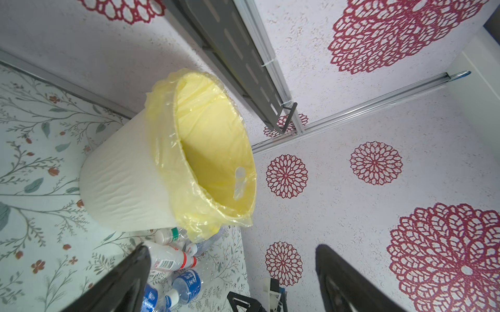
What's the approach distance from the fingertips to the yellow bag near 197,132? About 38.5 cm.
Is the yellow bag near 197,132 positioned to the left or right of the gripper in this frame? Left.
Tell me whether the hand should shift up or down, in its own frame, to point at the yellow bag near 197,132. Down.
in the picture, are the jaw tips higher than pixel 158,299 Yes.
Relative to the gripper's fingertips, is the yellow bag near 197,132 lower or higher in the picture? Higher.
